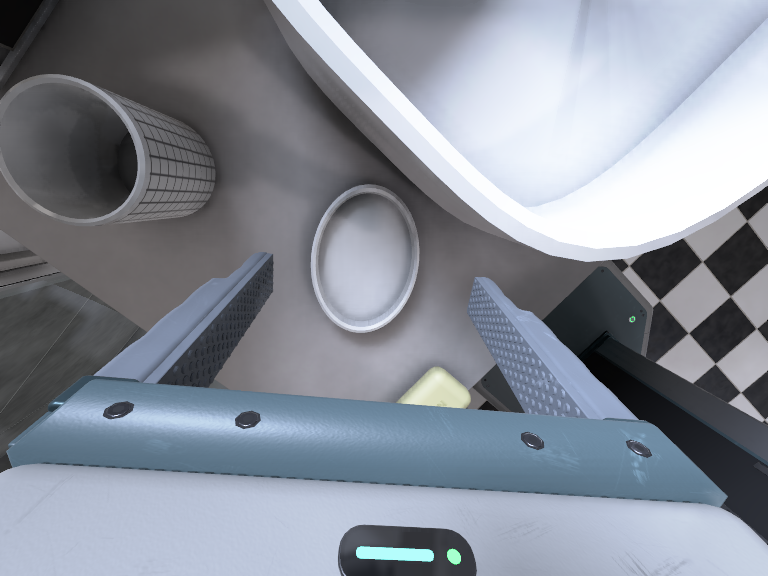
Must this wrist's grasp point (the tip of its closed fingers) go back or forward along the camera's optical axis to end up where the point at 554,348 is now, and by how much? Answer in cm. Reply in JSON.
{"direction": "back", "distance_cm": 7.3}

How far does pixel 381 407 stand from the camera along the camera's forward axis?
0.076 metres

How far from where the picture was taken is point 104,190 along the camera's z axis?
255 mm

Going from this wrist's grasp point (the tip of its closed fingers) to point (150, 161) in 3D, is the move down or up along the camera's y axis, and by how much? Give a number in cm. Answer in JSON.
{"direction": "up", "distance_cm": 6.9}

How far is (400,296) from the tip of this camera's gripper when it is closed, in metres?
0.110

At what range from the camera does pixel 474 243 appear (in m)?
0.319

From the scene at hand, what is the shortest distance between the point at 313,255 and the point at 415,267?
8.7 cm

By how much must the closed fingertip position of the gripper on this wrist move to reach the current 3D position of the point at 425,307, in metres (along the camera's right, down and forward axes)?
(0.046, 0.021, 0.123)

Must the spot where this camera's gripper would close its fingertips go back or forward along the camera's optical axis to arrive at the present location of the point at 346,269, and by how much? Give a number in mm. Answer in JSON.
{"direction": "forward", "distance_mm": 101}

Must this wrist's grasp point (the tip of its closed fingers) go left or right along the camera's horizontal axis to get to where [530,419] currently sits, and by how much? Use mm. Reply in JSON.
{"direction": "right", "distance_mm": 39}

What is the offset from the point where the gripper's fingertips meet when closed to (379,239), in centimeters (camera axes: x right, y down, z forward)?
(0.2, -4.0, 9.6)

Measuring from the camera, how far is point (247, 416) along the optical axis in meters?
0.068

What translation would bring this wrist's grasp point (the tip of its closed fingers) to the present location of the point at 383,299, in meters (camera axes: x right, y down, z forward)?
(0.005, 0.013, 0.110)

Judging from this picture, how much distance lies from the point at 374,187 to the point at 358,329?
12.3 centimetres

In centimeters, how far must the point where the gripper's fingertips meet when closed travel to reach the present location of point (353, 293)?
10.9

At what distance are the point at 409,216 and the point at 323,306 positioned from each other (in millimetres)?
107

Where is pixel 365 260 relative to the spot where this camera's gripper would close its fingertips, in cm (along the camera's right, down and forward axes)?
(-1.1, -2.2, 10.0)

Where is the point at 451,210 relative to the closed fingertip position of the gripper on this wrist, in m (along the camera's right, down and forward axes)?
(0.054, -0.053, 0.039)

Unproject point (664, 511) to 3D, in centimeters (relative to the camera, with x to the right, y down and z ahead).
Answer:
(4.9, 3.9, 6.1)

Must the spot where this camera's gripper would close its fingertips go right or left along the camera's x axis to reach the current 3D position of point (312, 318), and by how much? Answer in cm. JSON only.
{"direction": "left", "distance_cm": 6.1}
